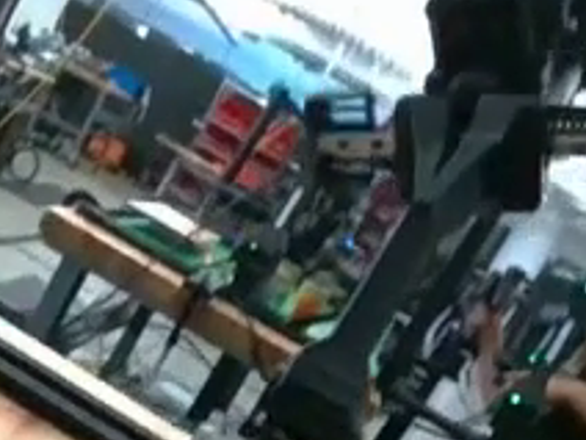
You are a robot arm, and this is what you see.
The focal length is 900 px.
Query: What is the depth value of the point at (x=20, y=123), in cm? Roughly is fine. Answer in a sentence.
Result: The camera sees the point at (x=20, y=123) at a depth of 545cm.
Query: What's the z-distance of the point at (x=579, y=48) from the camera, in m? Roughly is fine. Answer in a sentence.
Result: The z-distance from the camera to the point at (x=579, y=48) is 0.53m.
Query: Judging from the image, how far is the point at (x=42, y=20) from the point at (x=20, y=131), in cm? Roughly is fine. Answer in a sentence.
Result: In the real scene, the point at (x=42, y=20) and the point at (x=20, y=131) are separated by 67cm, point to point.
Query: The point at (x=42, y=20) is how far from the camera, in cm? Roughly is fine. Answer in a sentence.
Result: The z-distance from the camera to the point at (x=42, y=20) is 541cm.
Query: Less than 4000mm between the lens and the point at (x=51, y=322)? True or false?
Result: True
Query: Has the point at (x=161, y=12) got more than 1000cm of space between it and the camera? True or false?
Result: False
